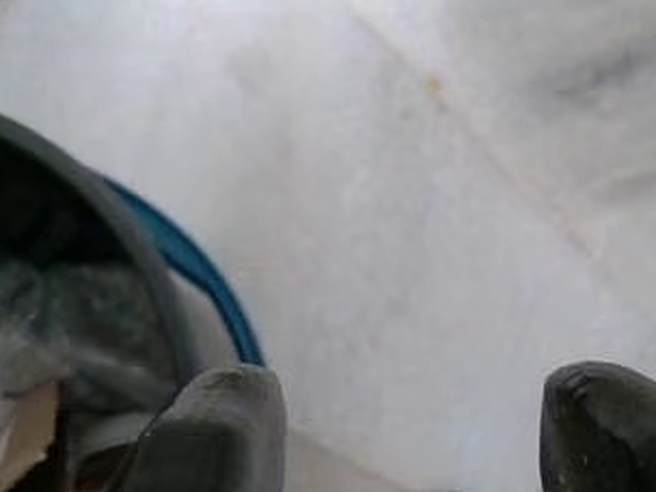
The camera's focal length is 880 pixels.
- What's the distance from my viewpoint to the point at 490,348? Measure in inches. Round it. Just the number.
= 24
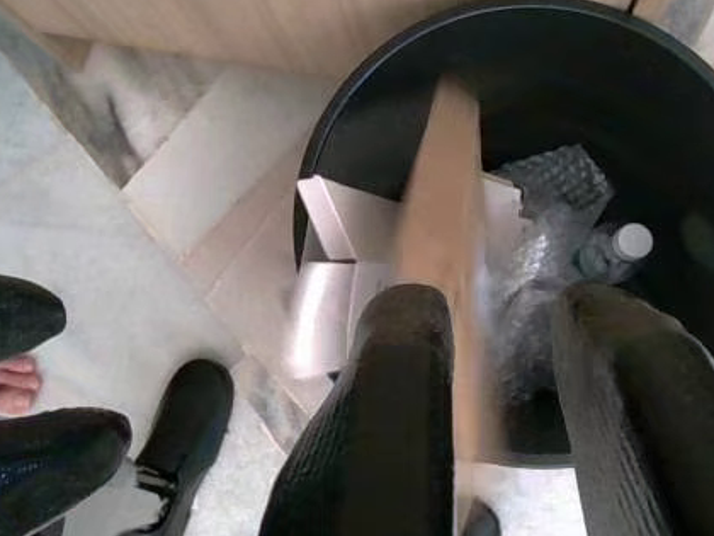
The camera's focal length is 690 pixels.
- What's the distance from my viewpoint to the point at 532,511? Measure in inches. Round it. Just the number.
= 26
